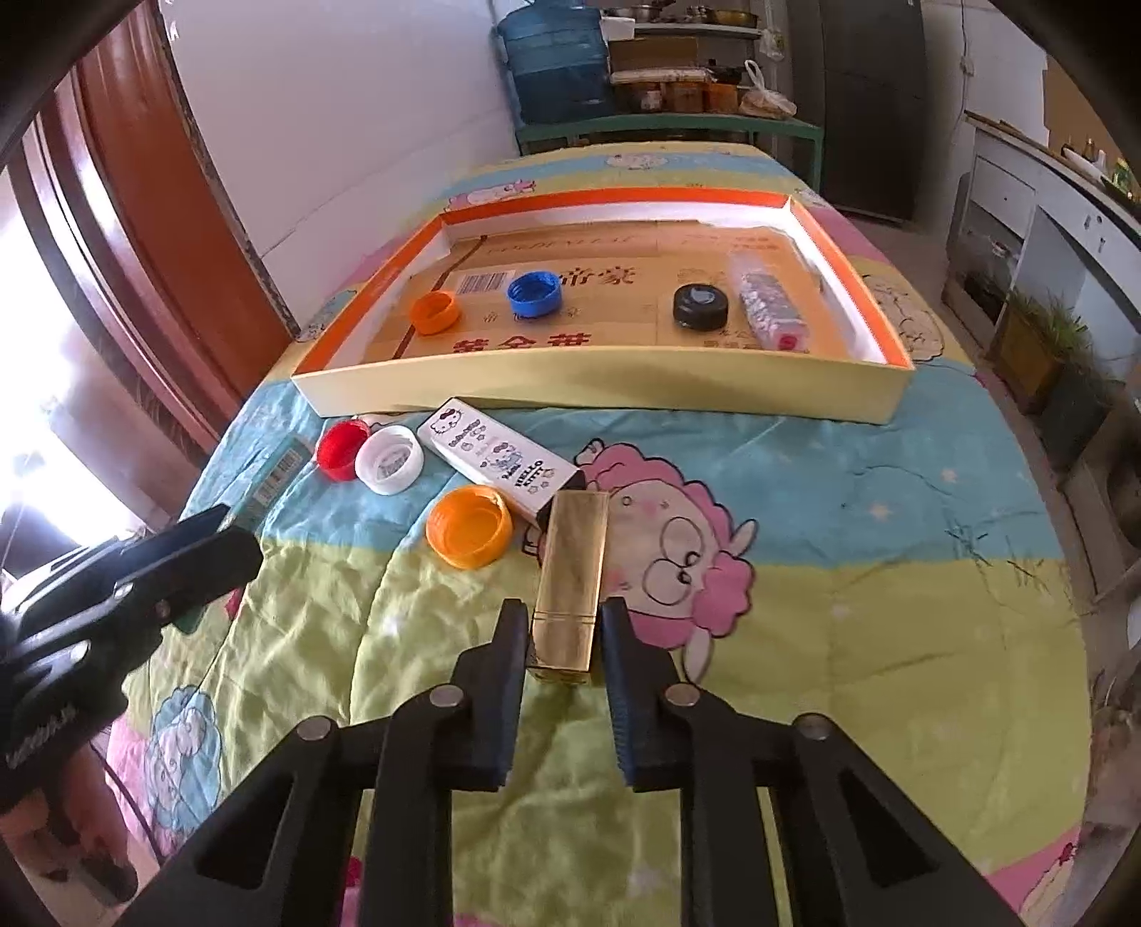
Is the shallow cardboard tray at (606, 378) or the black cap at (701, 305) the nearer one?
shallow cardboard tray
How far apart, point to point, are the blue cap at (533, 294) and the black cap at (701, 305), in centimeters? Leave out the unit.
9.7
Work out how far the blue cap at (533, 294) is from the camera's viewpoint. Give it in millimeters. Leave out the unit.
236
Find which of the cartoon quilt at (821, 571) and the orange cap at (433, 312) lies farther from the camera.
orange cap
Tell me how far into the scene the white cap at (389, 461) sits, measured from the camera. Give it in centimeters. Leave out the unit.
18.1
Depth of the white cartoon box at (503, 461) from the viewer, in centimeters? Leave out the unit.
16.3
